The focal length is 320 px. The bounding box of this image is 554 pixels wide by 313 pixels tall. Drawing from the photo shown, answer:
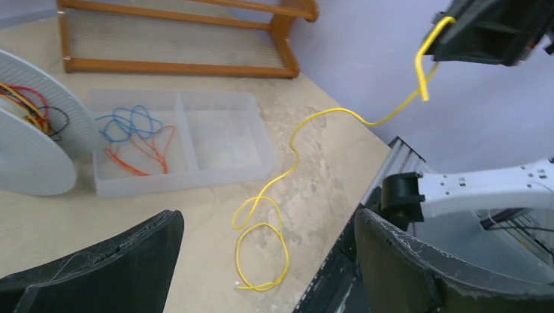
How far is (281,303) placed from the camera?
0.503 m

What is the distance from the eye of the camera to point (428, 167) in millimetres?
833

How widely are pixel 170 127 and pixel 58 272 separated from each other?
54.9 cm

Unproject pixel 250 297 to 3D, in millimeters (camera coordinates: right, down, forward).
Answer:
(-40, 216, 490)

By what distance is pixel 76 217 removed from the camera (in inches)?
18.07

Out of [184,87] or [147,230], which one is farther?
[184,87]

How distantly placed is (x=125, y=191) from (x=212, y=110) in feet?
0.803

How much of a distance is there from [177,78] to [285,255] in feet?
1.370

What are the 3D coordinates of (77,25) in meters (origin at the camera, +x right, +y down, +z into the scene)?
(-0.393, -0.257, 0.643)

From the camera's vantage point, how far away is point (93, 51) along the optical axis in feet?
2.057

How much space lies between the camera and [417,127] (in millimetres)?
798

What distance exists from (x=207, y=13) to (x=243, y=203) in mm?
525

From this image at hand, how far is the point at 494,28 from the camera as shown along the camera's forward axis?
0.715 feet

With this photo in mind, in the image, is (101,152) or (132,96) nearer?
(101,152)

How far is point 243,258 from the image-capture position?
520mm

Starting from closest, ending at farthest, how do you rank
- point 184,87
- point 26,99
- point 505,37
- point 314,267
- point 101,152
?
point 505,37, point 26,99, point 101,152, point 314,267, point 184,87

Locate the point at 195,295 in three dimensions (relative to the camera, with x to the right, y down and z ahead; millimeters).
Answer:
(-118, 200, 463)

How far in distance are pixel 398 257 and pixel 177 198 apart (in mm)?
486

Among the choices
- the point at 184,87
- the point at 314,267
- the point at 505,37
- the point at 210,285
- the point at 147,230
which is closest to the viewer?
the point at 147,230

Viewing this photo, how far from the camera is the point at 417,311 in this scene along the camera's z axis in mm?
78

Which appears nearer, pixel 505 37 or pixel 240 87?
pixel 505 37

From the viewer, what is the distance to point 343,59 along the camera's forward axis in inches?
31.75

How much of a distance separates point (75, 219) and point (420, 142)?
75.3 cm
